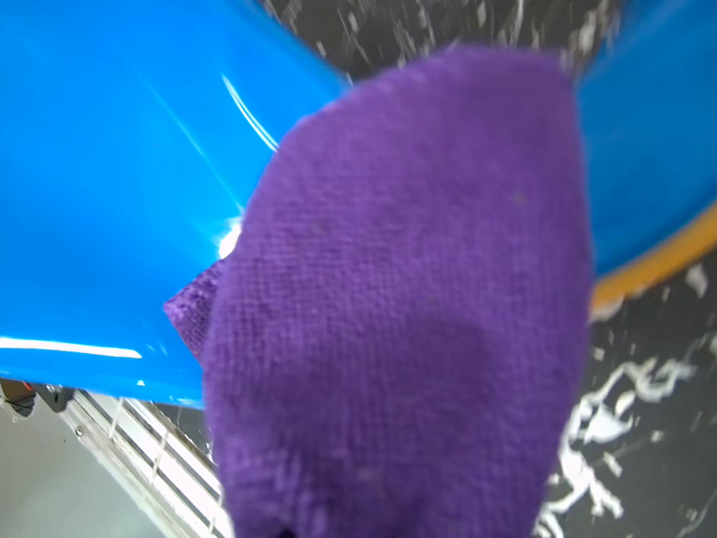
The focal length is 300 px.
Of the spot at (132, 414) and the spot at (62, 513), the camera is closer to the spot at (132, 414).
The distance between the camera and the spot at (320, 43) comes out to 20 cm.
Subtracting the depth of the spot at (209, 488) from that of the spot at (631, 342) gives -11 cm.
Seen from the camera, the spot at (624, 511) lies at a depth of 16 cm.
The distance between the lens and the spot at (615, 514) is 16 cm.
